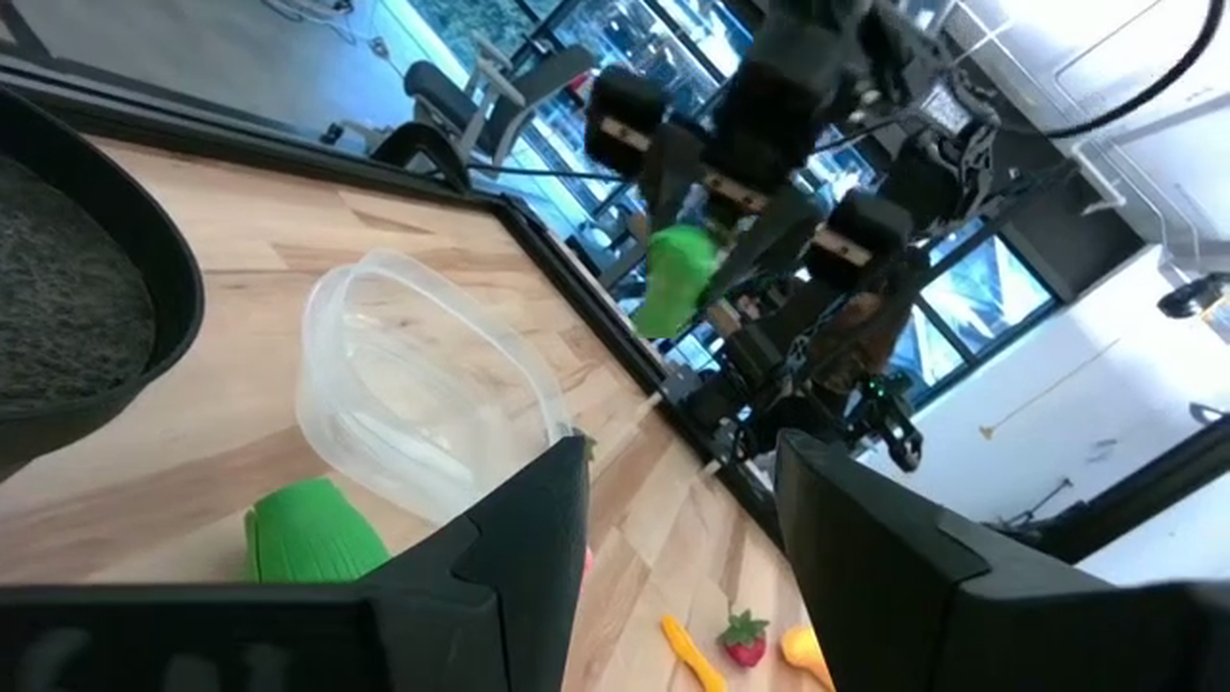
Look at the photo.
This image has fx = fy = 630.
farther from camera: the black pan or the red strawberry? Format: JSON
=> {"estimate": "red strawberry"}
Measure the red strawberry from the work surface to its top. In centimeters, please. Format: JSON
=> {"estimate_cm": 3.0}
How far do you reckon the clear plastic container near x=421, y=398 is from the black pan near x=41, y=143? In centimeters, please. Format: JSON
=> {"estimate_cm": 23.8}
